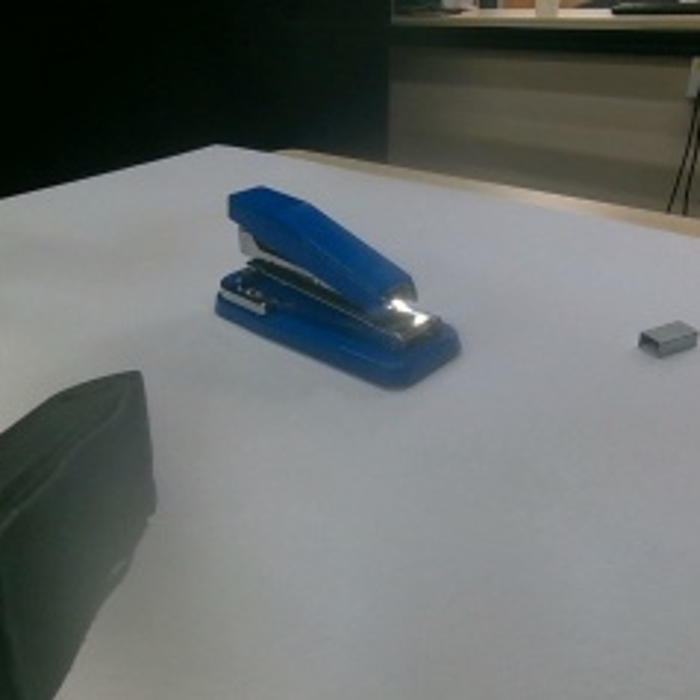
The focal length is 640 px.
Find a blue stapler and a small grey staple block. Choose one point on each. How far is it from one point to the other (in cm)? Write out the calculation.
Blue stapler: pixel (319, 295), depth ≈ 30.1 cm
Small grey staple block: pixel (666, 339), depth ≈ 28.4 cm
Offset across the image ≈ 15.8 cm
Depth offset = 30.1 - 28.4 = 1.7 cm
Straight-line distance = √(offset across the image² + depth offset²) = √(15.8² + 1.7²) = 15.9 cm
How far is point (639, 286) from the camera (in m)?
0.352
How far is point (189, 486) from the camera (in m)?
0.222
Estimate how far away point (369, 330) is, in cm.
28.3
